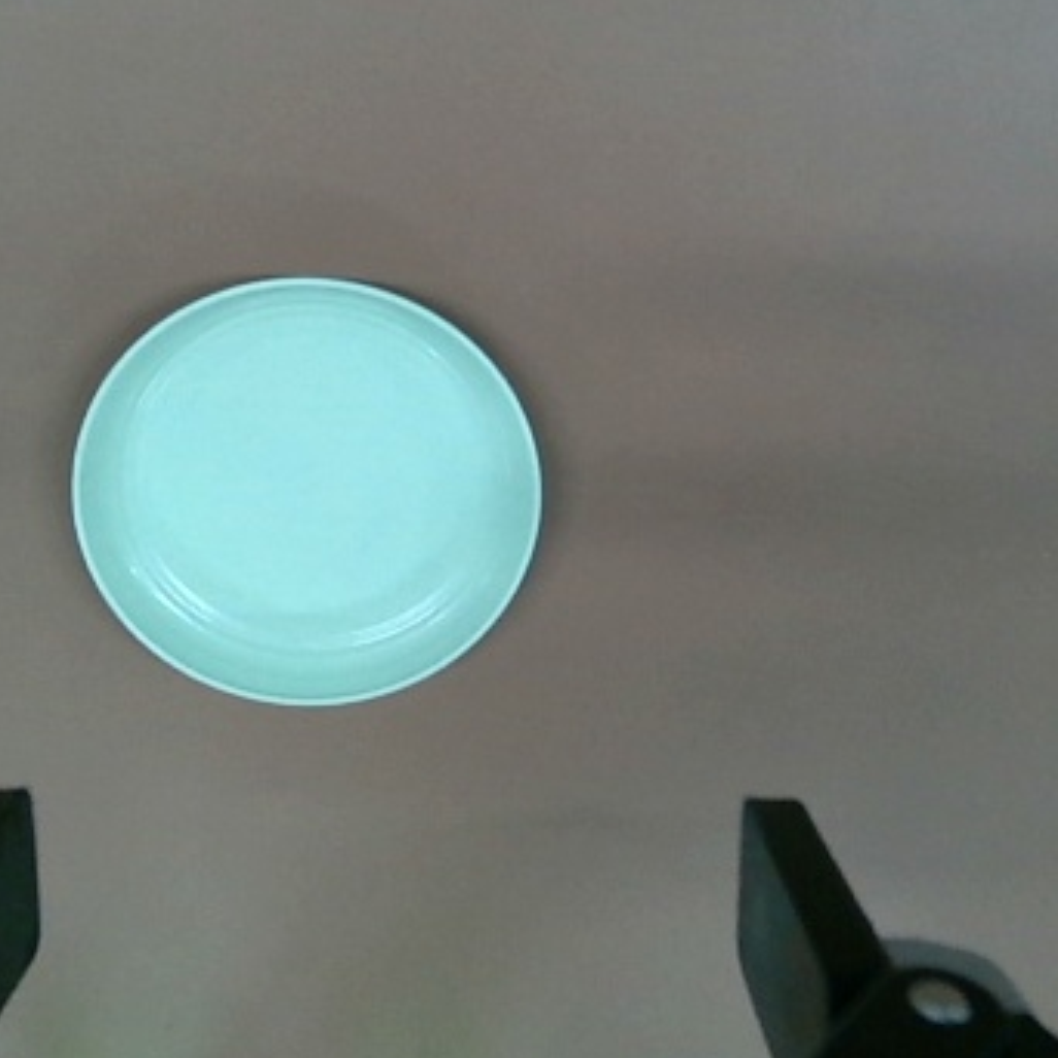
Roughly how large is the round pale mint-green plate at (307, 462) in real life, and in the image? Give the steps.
Physical span ≈ 19.7 cm
Edge pixels: (75, 491), (539, 491)
Span in pixels = 539 − 75 = 464 px
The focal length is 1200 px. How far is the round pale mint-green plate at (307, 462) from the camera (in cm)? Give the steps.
Distance = focal length × physical span ÷ span in pixels = 1200 × 19.7 ÷ 464 = 50.9 cm
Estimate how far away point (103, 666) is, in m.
0.556
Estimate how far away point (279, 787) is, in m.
0.584
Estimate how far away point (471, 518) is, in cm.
53.5
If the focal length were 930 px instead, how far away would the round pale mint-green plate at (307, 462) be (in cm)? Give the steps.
Distance = focal length × physical span ÷ span in pixels = 930 × 19.7 ÷ 464 = 39.5 cm
